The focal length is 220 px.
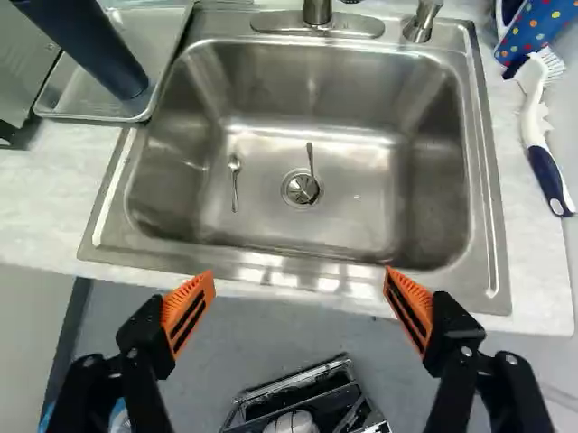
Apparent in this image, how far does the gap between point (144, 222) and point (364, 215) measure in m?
0.464

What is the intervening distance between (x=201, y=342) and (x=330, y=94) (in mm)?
1202

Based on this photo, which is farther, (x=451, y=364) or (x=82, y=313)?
(x=82, y=313)

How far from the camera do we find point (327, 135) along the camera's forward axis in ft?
1.941

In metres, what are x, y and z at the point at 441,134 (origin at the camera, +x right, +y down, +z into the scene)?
(0.277, -0.175, 0.413)

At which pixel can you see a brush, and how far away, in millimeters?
(539,149), 320 millimeters

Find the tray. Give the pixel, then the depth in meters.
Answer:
(77, 97), 0.393 meters

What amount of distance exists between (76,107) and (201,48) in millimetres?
261

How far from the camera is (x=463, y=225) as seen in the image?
329 mm

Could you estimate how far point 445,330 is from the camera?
0.365 ft

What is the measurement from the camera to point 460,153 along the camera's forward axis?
358 mm

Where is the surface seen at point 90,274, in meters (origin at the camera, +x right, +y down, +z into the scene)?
(-0.310, 0.074, 0.319)

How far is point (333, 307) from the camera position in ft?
0.985

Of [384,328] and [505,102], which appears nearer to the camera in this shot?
[505,102]

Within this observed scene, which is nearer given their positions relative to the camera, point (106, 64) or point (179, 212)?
point (106, 64)

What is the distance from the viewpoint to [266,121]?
1.925ft

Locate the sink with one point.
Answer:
[361, 194]

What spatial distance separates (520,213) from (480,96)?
8.53 inches

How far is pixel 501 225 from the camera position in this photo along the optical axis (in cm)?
31.4

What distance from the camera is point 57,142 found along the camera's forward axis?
1.227ft
